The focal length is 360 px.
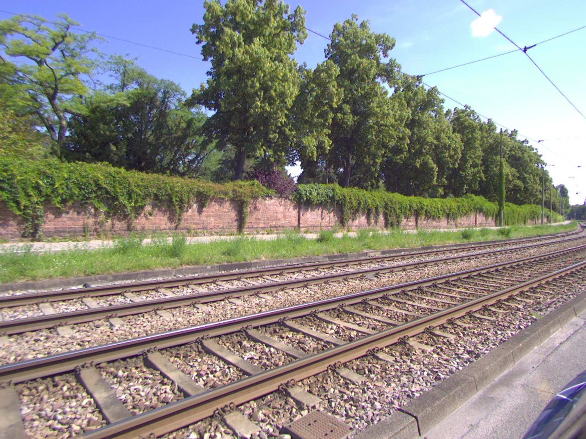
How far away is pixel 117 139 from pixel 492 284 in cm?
2230

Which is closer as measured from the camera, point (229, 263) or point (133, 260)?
point (133, 260)

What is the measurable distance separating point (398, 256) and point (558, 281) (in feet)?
15.8

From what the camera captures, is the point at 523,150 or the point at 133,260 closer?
the point at 133,260

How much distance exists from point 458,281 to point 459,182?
4358 centimetres

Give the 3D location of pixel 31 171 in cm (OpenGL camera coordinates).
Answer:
(-862, 153, -1158)

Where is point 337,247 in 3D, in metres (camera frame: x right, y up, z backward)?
(1.49, -0.93, -12.45)

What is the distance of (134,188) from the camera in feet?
46.0

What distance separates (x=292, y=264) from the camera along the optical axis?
9493mm

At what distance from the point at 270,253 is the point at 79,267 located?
193 inches

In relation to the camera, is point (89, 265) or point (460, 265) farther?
point (460, 265)

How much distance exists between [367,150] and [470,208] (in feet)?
56.8

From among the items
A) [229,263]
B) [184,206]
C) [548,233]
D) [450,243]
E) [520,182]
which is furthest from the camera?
[520,182]

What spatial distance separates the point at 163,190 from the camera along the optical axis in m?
14.9

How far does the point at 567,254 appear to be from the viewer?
1550 centimetres

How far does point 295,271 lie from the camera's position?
9.41 metres

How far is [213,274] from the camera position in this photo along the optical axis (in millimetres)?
7852

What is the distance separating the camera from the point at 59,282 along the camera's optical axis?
6.56 meters

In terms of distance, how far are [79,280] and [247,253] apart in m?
4.46

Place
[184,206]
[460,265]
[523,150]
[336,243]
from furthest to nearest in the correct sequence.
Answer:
1. [523,150]
2. [184,206]
3. [336,243]
4. [460,265]

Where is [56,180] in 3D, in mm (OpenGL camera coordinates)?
(-8116, 1277, -12081)

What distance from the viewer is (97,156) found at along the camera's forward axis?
23030 millimetres

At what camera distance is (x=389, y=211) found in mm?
27970
